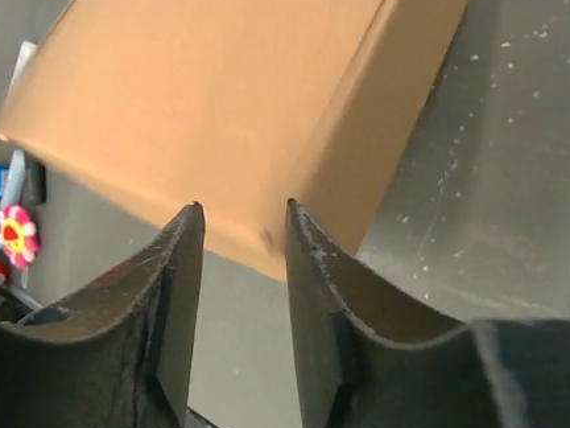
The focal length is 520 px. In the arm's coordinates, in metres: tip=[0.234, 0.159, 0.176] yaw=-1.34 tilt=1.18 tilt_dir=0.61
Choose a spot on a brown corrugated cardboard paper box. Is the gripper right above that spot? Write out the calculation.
Brown corrugated cardboard paper box: pixel (240, 62)
Going straight down, the gripper lands at: (453, 220)
Offset right in the picture ≈ -0.050 m
Offset up in the picture ≈ 0.068 m
Picture right, in the arm's axes = (cos(yaw), sin(yaw)) = (cos(-1.34), sin(-1.34)) = (0.229, -0.973)
Picture up, in the arm's axes = (-sin(yaw), cos(yaw)) = (0.973, 0.229)
Move = offset right · picture right + offset up · picture up = -0.050 · (0.229, -0.973) + 0.068 · (0.973, 0.229) = (0.055, 0.064) m
New position = tip + move = (0.234, 0.159) + (0.055, 0.064) = (0.289, 0.223) m
Length of the move = √(0.055² + 0.064²) = 0.084 m
Lined up (within 0.02 m)? 0.084 ≥ 0.02, so no
